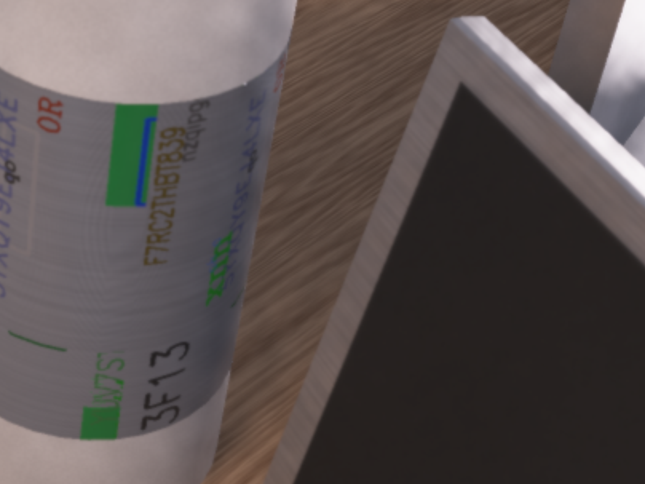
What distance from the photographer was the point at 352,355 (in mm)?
361

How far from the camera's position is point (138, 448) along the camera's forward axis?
19.22 inches

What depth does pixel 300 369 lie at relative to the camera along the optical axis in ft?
1.881

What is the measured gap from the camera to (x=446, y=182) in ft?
1.089

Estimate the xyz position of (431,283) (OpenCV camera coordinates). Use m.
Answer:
(0.021, 0.008, 0.338)

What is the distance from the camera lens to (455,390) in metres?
0.335

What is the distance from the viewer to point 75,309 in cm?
44.9

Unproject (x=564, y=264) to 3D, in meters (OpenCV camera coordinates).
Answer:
(0.042, 0.004, 0.308)

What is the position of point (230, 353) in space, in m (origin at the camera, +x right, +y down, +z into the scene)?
(-0.026, 0.032, 0.503)

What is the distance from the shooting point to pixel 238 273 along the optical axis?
475 millimetres

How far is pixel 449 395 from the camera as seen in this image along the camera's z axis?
33.7 cm

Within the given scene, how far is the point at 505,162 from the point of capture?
318 mm
